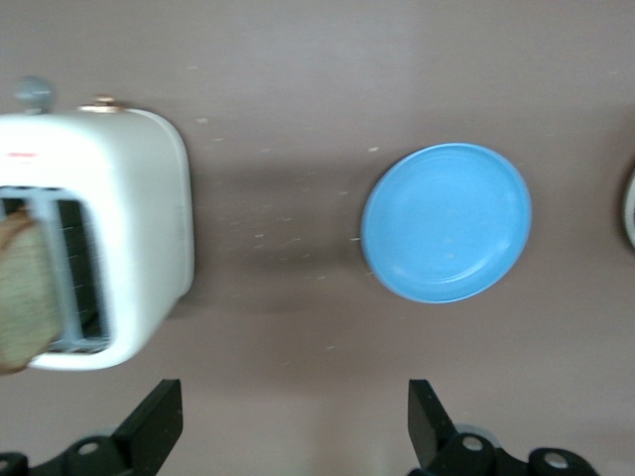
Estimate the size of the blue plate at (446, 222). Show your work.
Physical span ≈ 20.1 cm
Edge pixels: (362, 223), (530, 223)
Apparent span = 530 − 362 = 168 px
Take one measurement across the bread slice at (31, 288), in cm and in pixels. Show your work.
Physical span ≈ 11.0 cm
Edge pixels: (31, 218), (31, 359)
Apparent span = 359 − 218 = 141 px
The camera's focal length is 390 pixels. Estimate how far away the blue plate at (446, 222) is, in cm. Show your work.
Distance from the camera = focal length × physical span ÷ apparent span = 390 × 20.1 ÷ 168 = 46.7 cm
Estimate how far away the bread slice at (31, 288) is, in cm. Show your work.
Distance from the camera = focal length × physical span ÷ apparent span = 390 × 11.0 ÷ 141 = 30.4 cm
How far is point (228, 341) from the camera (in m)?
0.527
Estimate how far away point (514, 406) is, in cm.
57.9
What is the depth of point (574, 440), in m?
0.605
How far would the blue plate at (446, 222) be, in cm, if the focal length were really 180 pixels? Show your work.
Distance from the camera = focal length × physical span ÷ apparent span = 180 × 20.1 ÷ 168 = 21.5 cm
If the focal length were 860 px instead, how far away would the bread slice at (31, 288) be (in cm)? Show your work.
Distance from the camera = focal length × physical span ÷ apparent span = 860 × 11.0 ÷ 141 = 67.1 cm
